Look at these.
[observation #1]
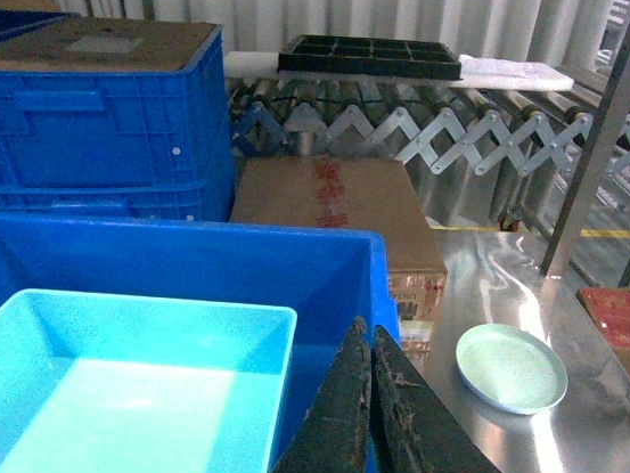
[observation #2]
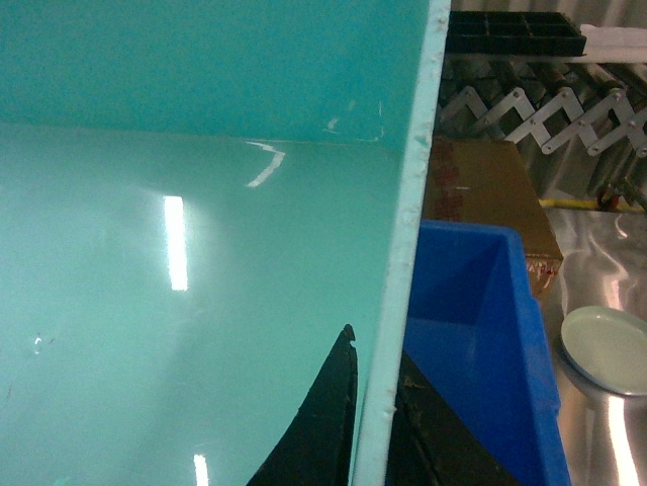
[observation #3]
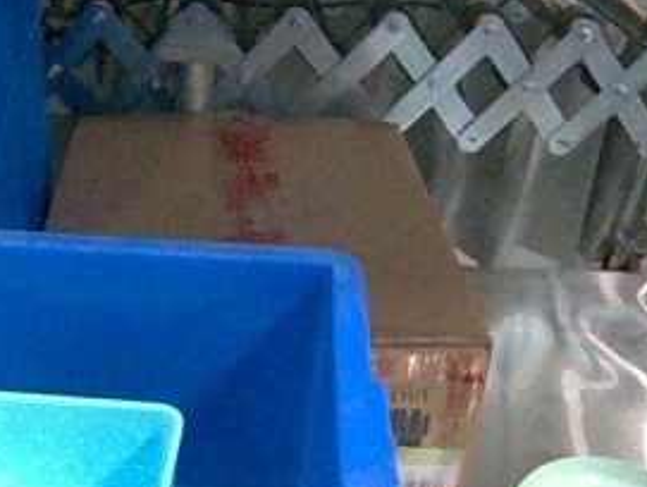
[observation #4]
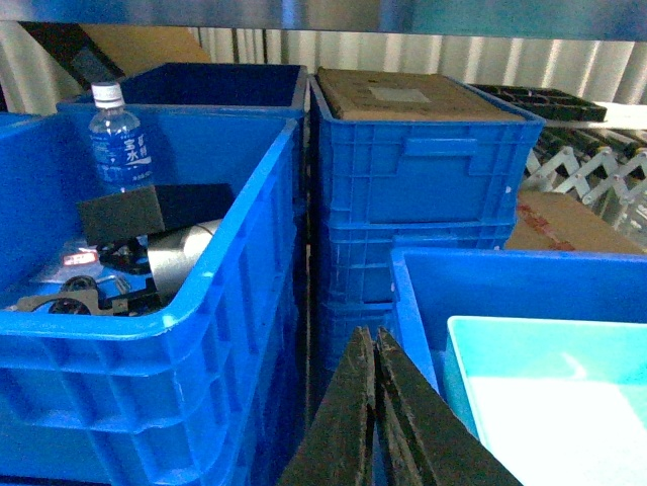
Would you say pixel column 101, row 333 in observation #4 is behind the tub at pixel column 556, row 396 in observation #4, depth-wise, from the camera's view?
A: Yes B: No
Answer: B: No
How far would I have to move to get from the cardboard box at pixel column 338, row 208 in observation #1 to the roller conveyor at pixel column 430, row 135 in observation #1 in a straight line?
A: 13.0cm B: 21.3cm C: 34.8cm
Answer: C: 34.8cm
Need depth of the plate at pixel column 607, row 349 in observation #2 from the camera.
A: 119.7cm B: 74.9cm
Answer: B: 74.9cm
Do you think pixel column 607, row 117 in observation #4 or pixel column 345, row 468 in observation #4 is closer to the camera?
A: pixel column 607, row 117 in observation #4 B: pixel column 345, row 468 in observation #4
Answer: B: pixel column 345, row 468 in observation #4
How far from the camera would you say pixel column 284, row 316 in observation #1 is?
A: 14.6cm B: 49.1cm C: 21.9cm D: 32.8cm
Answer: B: 49.1cm
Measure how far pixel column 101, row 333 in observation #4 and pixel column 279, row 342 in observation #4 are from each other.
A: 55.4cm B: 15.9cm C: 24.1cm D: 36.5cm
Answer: D: 36.5cm
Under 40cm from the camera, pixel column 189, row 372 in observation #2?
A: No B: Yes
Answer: B: Yes
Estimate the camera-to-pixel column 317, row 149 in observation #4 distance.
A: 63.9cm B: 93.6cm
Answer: A: 63.9cm
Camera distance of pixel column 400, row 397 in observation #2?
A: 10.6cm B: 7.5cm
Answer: B: 7.5cm
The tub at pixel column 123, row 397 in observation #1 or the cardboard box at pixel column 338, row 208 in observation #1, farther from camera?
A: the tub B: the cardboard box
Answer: B: the cardboard box
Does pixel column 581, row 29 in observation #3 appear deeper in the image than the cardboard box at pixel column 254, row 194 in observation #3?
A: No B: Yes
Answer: B: Yes
